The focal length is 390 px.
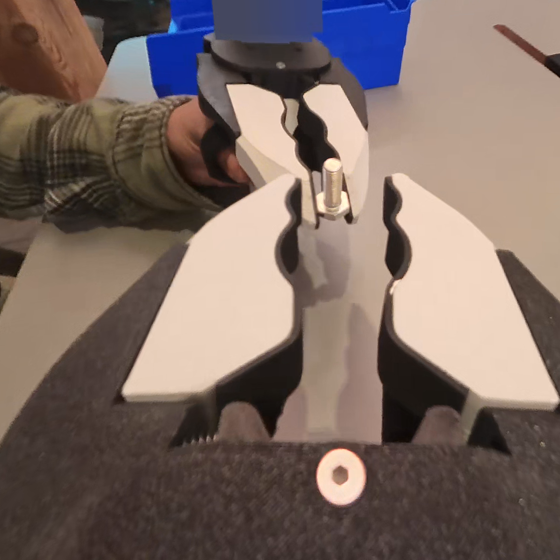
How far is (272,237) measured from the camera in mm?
97

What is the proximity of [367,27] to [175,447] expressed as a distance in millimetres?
436

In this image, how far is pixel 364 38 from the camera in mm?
380

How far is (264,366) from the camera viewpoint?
73 millimetres

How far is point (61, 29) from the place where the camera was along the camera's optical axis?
680 mm

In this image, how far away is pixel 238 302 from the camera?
0.271 feet

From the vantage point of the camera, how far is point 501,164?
330 mm

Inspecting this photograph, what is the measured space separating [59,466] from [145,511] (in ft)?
0.06

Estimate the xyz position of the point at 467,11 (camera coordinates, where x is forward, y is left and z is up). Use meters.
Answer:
(0.532, -0.308, 0.441)

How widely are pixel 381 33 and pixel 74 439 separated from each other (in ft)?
1.46

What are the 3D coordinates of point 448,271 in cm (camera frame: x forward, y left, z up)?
(8.3, -3.8, 0.2)

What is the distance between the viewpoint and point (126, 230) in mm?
364

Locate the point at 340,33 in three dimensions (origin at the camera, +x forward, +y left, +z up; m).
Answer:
(0.371, -0.064, 0.264)

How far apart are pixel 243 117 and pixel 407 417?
190mm

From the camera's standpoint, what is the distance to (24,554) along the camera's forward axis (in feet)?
0.19

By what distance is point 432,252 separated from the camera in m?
0.09
